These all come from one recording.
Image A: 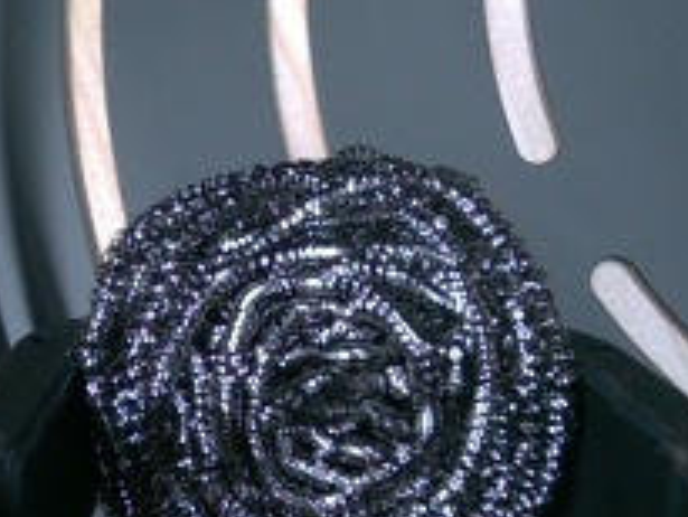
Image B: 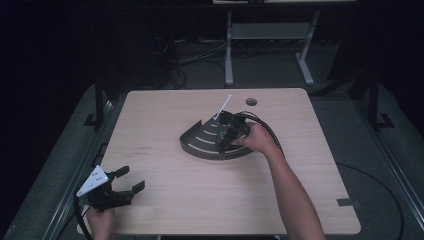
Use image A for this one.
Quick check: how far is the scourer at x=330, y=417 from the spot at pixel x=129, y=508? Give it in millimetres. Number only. 23
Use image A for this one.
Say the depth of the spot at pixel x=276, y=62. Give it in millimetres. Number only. 142
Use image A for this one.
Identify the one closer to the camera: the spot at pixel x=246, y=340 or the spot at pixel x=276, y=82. spot at pixel x=246, y=340
